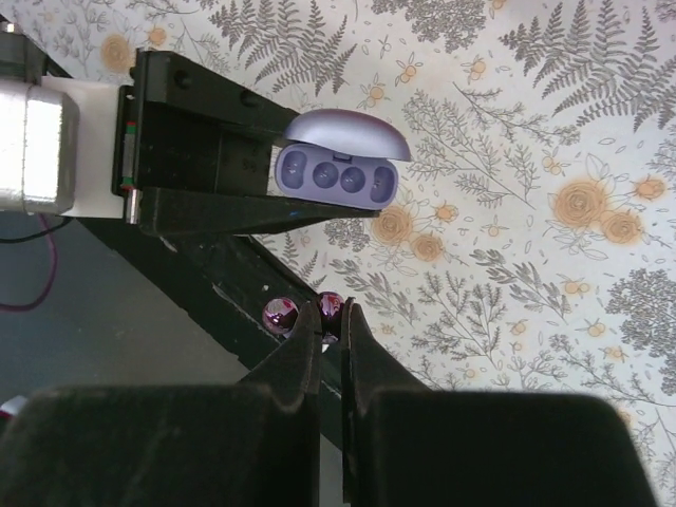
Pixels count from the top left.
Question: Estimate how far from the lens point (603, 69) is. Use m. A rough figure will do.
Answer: 0.35 m

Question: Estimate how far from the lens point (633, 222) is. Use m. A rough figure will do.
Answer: 0.37 m

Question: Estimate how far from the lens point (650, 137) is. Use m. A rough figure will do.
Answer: 0.35 m

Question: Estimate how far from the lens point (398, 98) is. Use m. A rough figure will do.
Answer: 0.39 m

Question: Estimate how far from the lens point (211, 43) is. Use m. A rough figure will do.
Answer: 0.43 m

